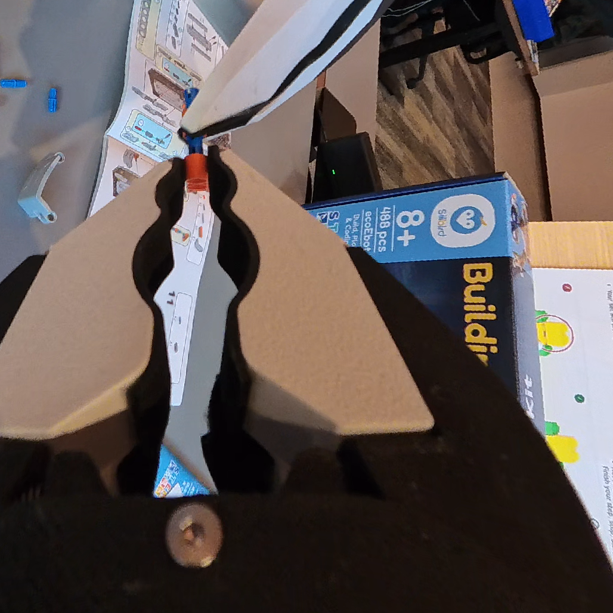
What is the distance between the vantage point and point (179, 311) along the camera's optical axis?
394mm

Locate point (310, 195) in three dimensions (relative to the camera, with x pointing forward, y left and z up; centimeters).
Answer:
(59.5, -0.3, 14.2)

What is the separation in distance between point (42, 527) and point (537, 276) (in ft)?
1.55

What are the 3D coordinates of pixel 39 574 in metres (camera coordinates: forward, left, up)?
(0.050, 0.027, -0.026)

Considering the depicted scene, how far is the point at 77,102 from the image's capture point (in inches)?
11.77

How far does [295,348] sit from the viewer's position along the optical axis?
80 mm

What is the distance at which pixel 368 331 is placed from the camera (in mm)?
85

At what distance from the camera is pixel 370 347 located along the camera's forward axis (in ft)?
0.27

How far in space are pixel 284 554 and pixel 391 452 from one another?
21 mm

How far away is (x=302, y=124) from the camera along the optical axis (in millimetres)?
565

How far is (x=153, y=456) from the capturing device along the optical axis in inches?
14.51

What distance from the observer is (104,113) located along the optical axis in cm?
32.0

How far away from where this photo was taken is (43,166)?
10.52 inches

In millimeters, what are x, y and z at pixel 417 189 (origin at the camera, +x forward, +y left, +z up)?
(409, -87, 99)
